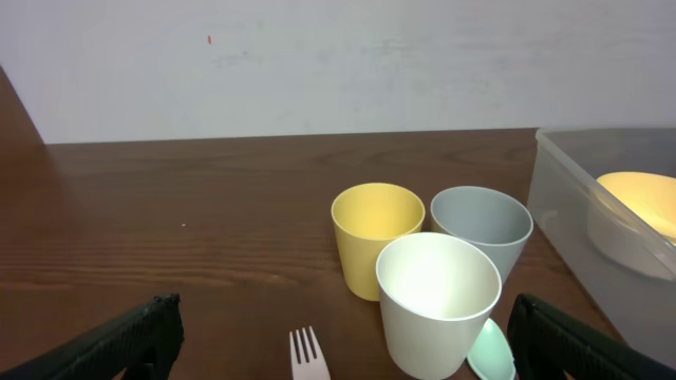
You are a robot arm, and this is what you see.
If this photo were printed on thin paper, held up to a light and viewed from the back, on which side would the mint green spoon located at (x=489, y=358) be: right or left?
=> Left
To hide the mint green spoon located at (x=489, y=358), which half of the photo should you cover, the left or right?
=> Right
